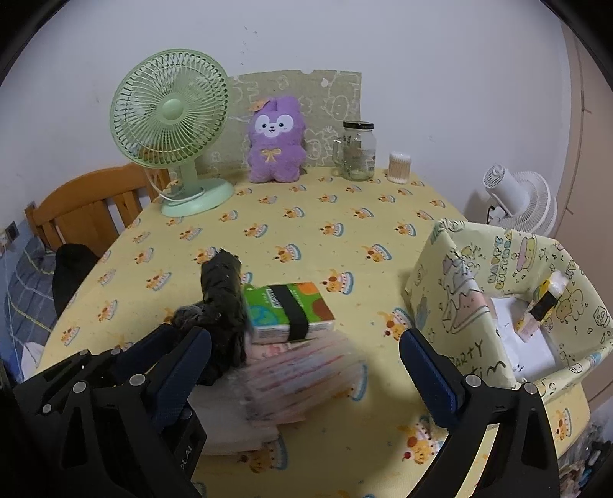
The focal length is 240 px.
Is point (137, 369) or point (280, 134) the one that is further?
point (280, 134)

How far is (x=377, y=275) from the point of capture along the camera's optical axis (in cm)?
27.0

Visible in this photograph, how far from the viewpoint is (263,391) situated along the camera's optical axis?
14.4cm

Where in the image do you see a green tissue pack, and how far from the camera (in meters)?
(287, 310), 0.187 meters

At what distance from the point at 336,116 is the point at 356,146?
13.8 centimetres

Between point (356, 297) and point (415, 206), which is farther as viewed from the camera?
point (415, 206)

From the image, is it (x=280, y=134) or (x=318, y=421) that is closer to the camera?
(x=318, y=421)

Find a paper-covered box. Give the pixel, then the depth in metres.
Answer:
[460, 307], 0.119 metres

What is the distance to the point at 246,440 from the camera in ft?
0.400

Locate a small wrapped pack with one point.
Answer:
[544, 302]

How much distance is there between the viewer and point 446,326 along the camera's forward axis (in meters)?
0.134

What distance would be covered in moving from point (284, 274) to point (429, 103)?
638mm

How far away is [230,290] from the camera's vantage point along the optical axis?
0.162m

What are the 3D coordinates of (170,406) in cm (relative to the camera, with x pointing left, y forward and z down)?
(5.0, 6.6, 5.3)

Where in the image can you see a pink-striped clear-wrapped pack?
[299, 378]

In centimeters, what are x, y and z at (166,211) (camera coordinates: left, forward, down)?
(29.1, 43.0, -11.2)

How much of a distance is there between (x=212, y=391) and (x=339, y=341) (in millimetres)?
109

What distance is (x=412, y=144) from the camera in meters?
0.572

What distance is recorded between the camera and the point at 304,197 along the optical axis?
1.482ft

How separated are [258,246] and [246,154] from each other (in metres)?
0.391

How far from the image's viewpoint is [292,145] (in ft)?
1.600
